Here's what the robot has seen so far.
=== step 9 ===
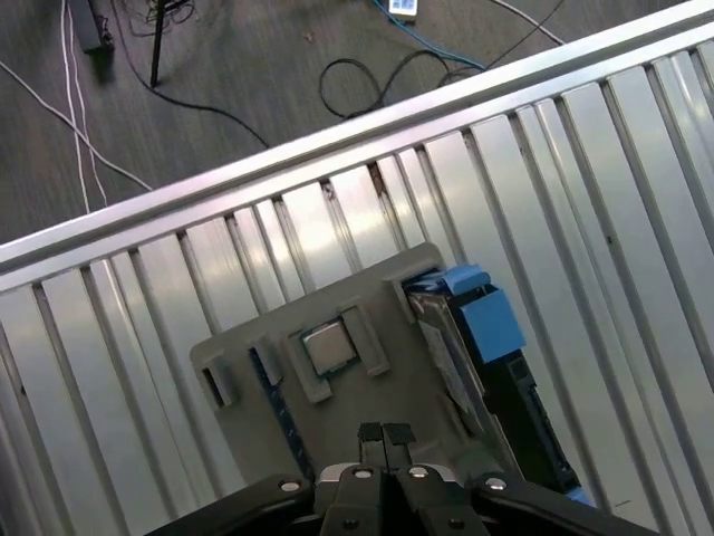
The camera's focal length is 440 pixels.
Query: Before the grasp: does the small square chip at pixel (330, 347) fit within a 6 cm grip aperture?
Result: yes
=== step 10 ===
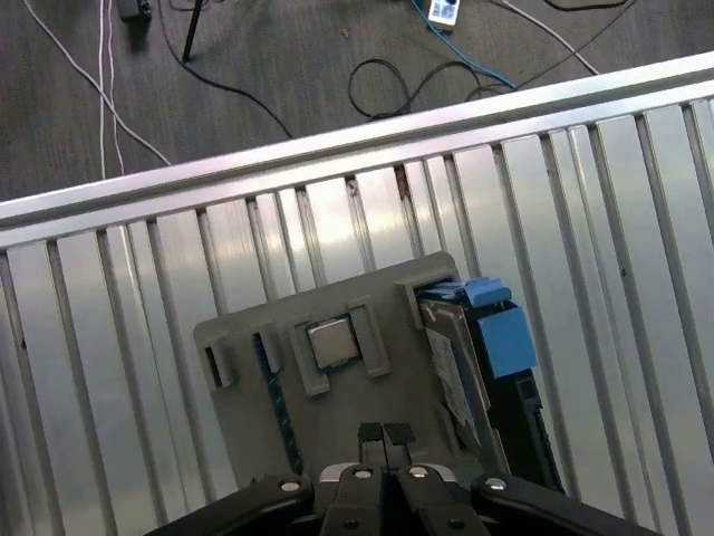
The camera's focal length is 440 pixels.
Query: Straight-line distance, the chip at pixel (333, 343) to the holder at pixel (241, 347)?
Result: They're about 7.0 cm apart.
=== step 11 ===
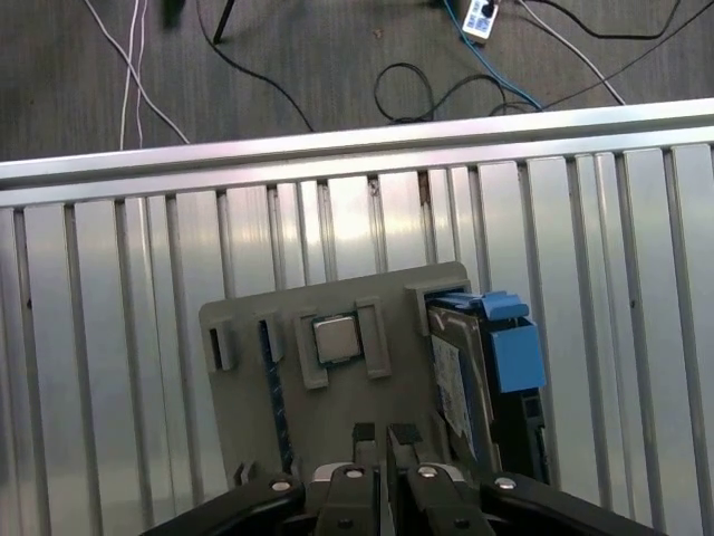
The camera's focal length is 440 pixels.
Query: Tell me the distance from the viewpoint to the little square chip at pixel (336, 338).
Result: Estimated at 32.8 cm.
